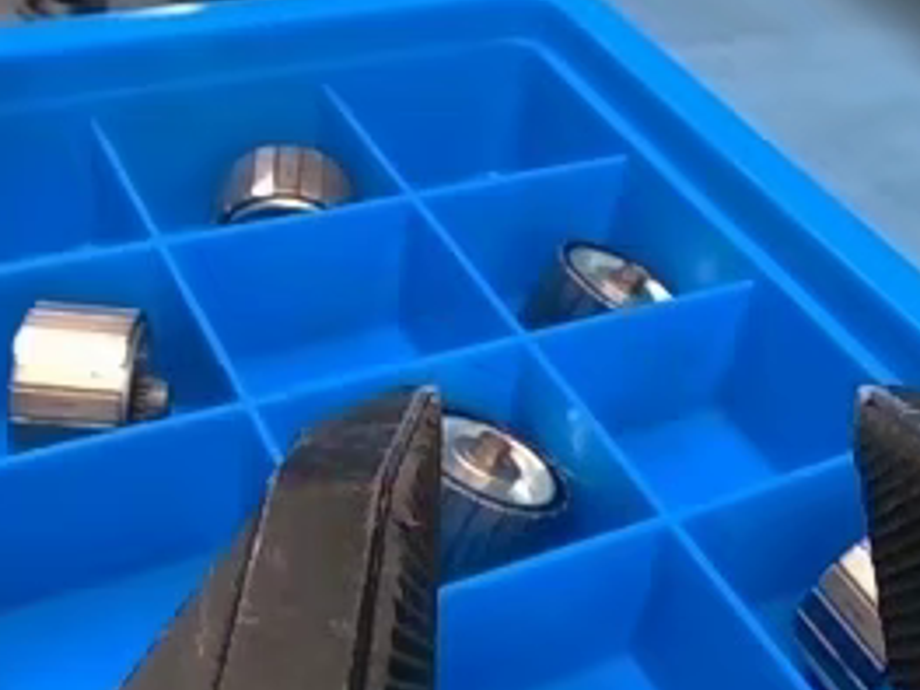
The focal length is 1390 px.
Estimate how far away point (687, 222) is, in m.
0.301
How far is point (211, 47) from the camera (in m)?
0.311
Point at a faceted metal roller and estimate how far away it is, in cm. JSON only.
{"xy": [274, 183], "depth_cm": 29.7}
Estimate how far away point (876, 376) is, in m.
0.256
